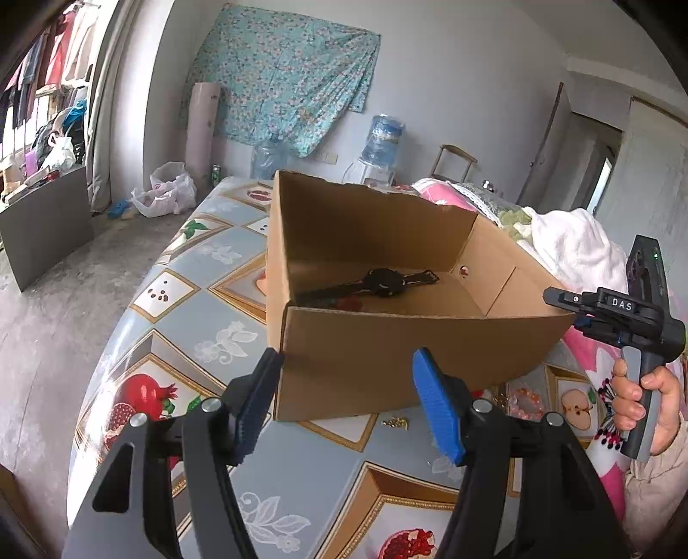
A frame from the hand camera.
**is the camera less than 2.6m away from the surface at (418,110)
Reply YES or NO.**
YES.

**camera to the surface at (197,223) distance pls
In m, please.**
About 0.35m.

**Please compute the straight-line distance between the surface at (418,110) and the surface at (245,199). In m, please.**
About 1.91m.

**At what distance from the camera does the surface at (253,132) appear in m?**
About 1.60m.

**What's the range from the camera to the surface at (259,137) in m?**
About 1.64m.

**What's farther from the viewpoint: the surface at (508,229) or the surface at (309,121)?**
The surface at (309,121).

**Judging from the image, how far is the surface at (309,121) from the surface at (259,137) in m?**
About 0.39m.

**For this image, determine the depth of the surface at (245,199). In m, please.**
About 0.46m.

